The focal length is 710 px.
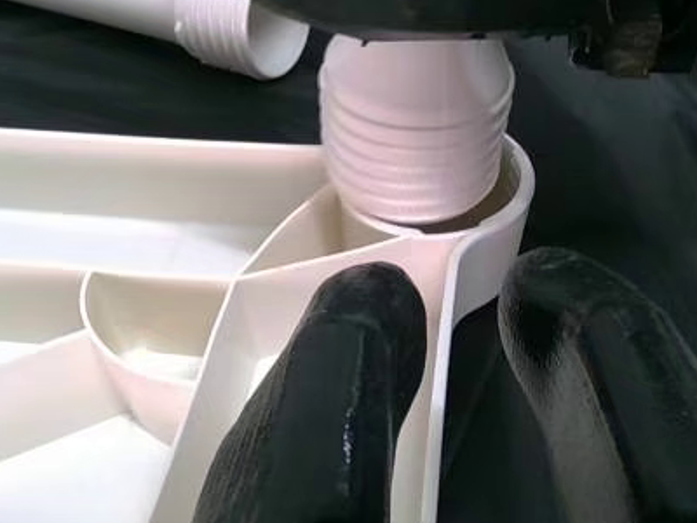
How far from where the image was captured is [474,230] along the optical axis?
0.166 meters

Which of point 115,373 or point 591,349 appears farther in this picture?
point 115,373

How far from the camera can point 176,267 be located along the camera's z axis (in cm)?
19.8

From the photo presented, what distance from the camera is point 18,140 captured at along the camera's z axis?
0.664 ft

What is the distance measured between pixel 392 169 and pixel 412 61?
0.088 feet

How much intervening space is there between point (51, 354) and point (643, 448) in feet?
0.438

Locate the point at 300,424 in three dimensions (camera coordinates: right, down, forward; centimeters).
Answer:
(-0.4, 1.5, 6.4)

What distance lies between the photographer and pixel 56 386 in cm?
16.1

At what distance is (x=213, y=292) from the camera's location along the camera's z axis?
17.2 cm

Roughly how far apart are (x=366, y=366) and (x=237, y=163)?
132mm

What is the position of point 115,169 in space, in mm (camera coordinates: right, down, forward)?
(-67, -26, 203)

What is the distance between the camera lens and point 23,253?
206 mm

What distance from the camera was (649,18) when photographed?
4.38 inches

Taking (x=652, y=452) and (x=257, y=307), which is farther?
(x=257, y=307)

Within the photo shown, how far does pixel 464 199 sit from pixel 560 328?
91 millimetres

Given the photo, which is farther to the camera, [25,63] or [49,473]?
[25,63]

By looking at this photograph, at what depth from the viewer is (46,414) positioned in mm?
163

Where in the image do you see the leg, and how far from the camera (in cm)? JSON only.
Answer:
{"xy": [415, 138], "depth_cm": 15.5}
